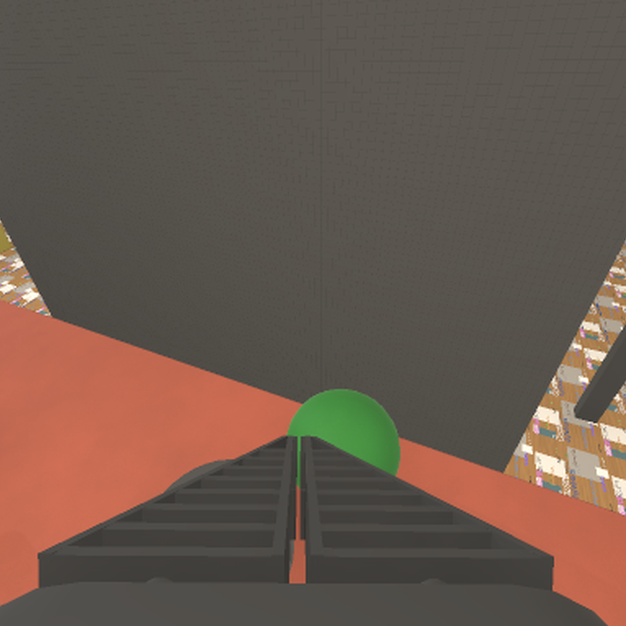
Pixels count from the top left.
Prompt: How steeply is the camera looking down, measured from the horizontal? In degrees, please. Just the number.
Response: 37

